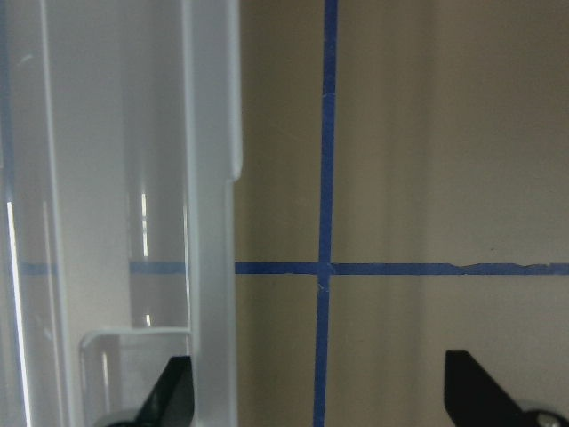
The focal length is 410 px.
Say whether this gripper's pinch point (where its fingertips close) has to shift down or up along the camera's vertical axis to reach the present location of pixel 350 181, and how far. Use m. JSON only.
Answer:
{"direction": "up", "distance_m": 0.083}

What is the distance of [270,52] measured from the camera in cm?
30.6

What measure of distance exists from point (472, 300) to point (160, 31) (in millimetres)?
319

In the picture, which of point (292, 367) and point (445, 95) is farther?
point (292, 367)

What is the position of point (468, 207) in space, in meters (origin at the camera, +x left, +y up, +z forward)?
(-0.144, 0.005, 0.327)

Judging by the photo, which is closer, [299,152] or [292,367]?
[299,152]

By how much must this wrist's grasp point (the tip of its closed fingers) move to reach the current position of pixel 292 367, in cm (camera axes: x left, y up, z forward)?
(0.7, -6.8, 17.8)

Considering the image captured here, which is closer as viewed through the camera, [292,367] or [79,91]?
[79,91]

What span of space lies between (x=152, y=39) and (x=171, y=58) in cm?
1.9

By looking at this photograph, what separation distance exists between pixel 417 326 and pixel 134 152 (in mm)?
262

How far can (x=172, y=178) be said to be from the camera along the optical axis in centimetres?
31.4

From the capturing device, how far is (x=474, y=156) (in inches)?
12.67

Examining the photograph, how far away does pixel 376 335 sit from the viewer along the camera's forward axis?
0.337m

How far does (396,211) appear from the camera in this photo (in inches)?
12.78

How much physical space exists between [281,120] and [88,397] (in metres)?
0.270

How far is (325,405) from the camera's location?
34.3 cm

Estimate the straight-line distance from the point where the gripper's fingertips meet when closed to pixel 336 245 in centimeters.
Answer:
17.1

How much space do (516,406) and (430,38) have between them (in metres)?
0.272

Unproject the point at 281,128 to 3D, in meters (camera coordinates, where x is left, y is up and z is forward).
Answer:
(0.004, 0.064, 0.313)

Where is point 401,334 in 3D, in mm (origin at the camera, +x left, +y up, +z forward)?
(-94, -99, 338)

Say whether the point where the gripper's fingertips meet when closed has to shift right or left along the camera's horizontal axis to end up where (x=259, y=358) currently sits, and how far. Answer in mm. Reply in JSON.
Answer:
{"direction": "left", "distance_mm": 34}

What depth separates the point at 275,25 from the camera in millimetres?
303

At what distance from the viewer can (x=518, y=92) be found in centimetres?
31.7

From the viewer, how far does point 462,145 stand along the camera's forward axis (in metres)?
0.320

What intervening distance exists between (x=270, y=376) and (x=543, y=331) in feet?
0.755
